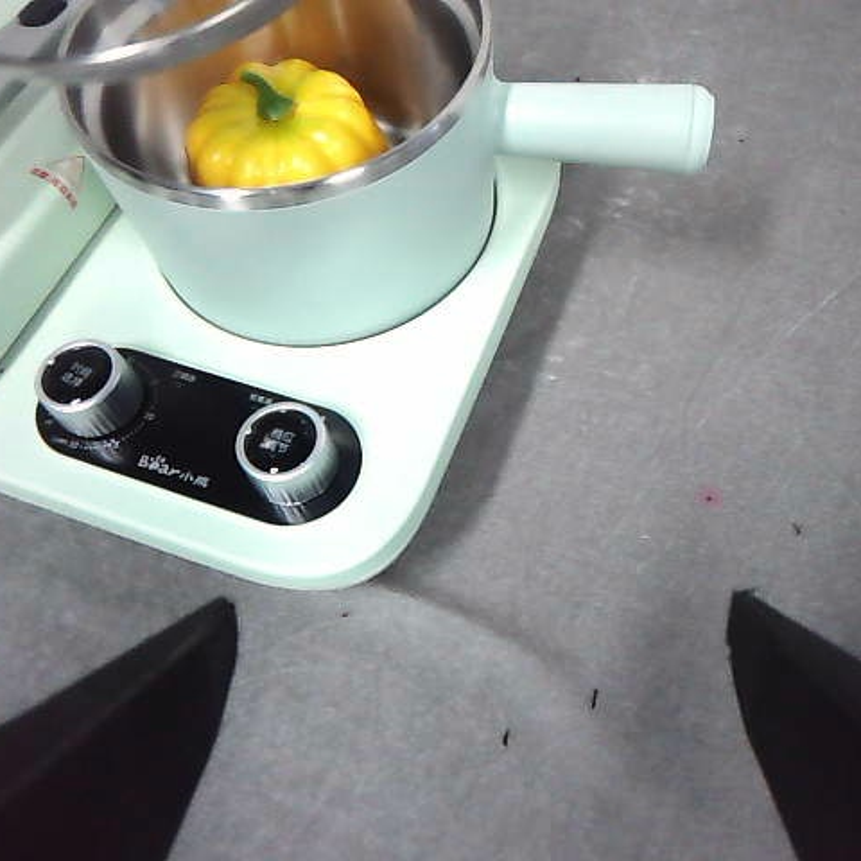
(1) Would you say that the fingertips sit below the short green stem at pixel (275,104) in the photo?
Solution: yes
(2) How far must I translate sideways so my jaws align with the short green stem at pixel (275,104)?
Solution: left 81 millimetres
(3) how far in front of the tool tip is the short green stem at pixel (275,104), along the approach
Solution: 243 millimetres
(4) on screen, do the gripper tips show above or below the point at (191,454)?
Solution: below
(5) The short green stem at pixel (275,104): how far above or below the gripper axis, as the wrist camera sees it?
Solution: up 75 millimetres
